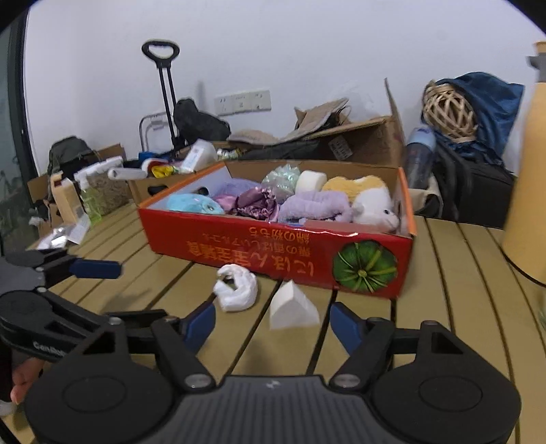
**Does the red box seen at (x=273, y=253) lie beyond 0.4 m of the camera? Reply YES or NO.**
NO

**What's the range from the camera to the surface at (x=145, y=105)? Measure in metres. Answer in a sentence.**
The surface at (x=145, y=105) is at a depth of 1.07 m.

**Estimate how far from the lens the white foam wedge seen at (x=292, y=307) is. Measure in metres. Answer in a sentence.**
The camera sees the white foam wedge seen at (x=292, y=307) at a depth of 0.20 m.

